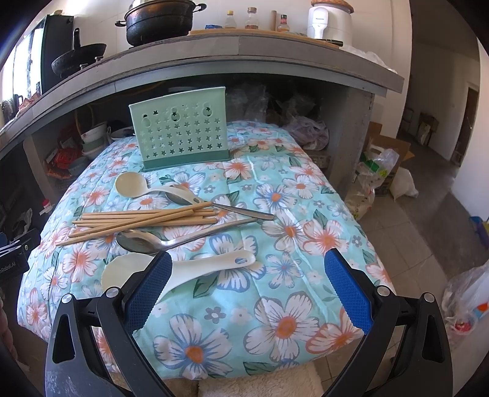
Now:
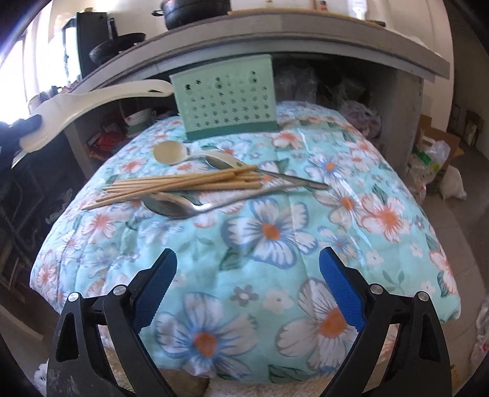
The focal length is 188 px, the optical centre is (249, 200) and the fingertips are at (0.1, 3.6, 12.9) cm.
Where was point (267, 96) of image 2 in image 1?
[220, 127]
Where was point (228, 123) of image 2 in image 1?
[182, 153]
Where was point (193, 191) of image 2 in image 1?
[158, 226]
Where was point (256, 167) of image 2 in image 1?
[211, 203]
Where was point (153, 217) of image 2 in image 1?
[127, 254]
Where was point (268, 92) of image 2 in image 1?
[221, 124]
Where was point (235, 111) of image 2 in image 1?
[190, 141]
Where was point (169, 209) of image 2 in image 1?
[140, 245]
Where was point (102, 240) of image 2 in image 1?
[85, 278]
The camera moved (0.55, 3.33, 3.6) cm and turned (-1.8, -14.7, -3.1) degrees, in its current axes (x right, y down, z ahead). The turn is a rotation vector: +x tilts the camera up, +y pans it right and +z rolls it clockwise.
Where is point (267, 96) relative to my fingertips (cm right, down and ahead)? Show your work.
Same point in image 1: (220, 127)
Lens distortion: too large to triangulate
Depth by eye ≈ 28.2 cm
Right of the camera ≈ 3.0 cm
Down from the camera ≈ -17.7 cm
Offset = (right, down, depth) − fingertips = (3.0, -17.7, 28.2) − (0.1, 3.6, 12.9) = (2.9, -21.3, 15.3) cm
Would closing now pinch that exact spot? no
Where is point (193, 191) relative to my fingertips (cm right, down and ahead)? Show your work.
Same point in image 1: (158, 226)
Lens distortion: too large to triangulate
Depth by eye ≈ 21.5 cm
Right of the camera ≈ -6.7 cm
Down from the camera ≈ -1.2 cm
Offset = (right, down, depth) − fingertips = (-6.7, -1.2, 21.5) − (0.1, 3.6, 12.9) = (-6.8, -4.8, 8.6) cm
Would closing now pinch that exact spot? no
